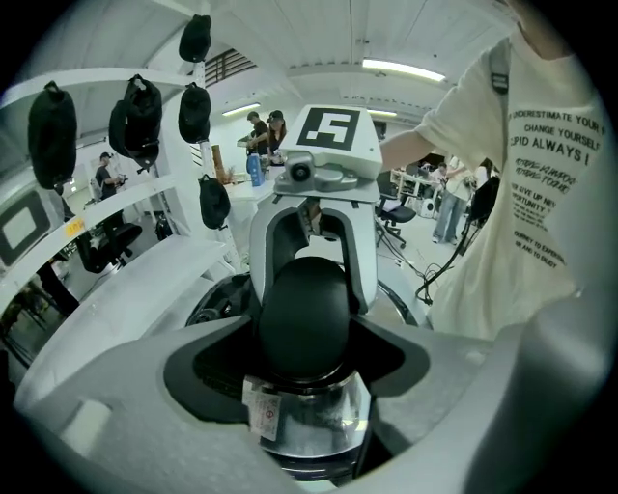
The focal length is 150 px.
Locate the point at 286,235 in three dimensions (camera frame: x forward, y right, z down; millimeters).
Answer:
(144, -19, -9)

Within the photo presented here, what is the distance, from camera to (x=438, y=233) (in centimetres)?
180.7

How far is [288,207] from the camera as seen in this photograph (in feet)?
0.42

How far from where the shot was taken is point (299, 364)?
0.07 m

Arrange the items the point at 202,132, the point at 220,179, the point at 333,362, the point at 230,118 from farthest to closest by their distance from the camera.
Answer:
the point at 230,118 > the point at 220,179 > the point at 202,132 > the point at 333,362

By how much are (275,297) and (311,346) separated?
0.04 m

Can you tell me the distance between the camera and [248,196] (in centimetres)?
112.7

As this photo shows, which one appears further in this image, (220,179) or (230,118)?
(230,118)

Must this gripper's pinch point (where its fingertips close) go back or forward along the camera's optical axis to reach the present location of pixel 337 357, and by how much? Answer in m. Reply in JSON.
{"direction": "back", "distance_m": 0.032}

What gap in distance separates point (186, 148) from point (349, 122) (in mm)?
1180

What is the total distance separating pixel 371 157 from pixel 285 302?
0.429ft

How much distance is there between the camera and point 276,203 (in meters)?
0.13

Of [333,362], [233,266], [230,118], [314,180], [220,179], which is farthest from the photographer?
[230,118]

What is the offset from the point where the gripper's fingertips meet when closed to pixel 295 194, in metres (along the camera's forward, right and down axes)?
(0.020, -0.016, -0.100)

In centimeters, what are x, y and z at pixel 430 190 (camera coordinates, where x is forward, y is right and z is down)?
(263.7, 288.0, -125.1)

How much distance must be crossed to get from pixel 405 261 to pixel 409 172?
2877 millimetres

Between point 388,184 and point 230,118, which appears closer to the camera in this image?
point 388,184

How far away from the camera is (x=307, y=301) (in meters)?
0.10

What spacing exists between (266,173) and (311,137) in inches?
73.27

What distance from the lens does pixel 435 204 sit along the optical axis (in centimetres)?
250.2

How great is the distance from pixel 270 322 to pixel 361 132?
16.9 centimetres

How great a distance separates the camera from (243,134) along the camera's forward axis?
3.40m

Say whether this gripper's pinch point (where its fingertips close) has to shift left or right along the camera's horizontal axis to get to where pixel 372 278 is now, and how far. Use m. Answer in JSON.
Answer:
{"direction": "right", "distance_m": 0.041}

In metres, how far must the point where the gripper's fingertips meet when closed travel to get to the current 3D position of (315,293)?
0.02

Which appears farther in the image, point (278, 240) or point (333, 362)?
point (278, 240)

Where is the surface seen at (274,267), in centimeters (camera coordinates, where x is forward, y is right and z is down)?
(11.9, -2.5, 1.9)

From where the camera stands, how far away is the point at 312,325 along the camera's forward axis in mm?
91
